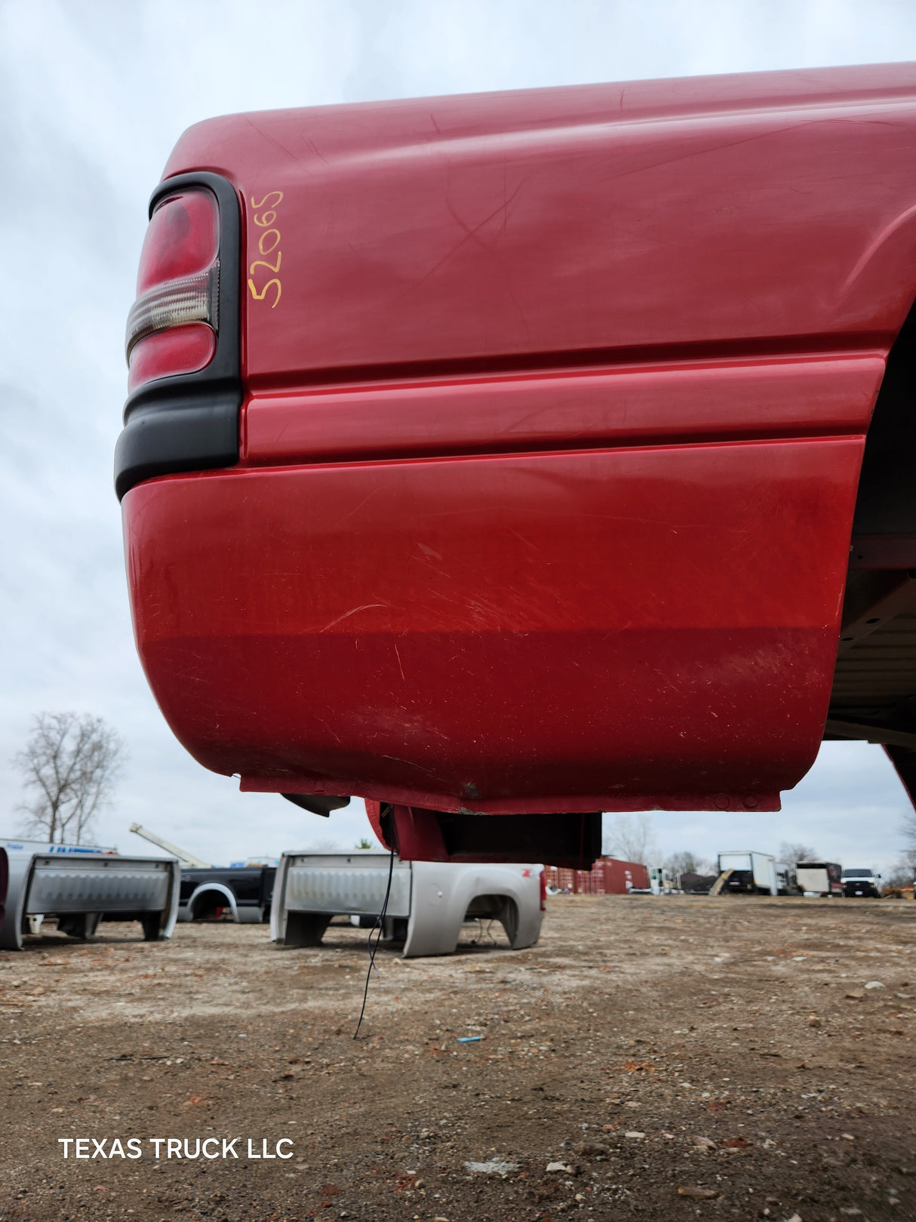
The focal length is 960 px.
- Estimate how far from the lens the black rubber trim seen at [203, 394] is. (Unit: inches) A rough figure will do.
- Around 57 inches.
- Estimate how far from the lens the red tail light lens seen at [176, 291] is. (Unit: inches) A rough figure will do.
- Around 59 inches.
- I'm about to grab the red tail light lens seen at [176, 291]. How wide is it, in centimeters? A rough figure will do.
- I'd estimate 13 centimeters.
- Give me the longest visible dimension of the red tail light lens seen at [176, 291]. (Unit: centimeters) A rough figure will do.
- Roughly 29 centimeters at its longest.
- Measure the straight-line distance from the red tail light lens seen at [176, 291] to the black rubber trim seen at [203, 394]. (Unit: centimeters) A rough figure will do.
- Around 19 centimeters.
